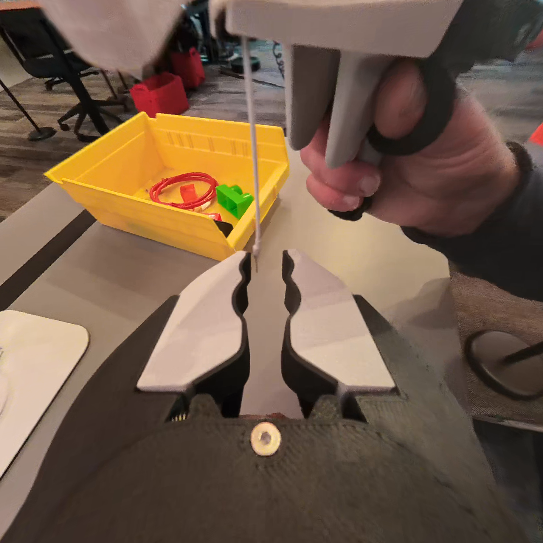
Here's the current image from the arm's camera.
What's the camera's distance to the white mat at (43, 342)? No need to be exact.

Depth: 29 cm.

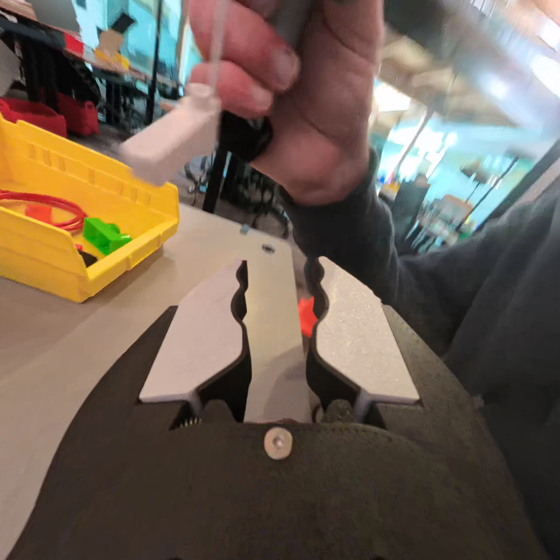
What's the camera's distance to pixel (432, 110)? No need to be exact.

Depth: 496 cm.

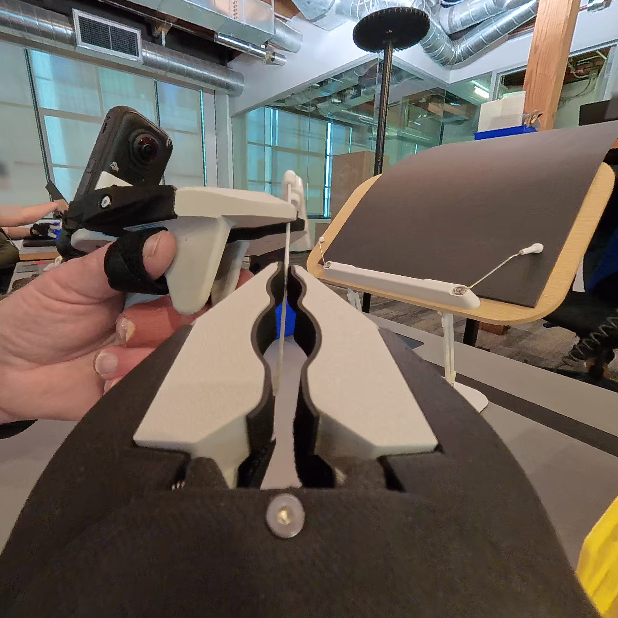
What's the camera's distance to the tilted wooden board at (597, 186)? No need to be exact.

Depth: 36 cm.

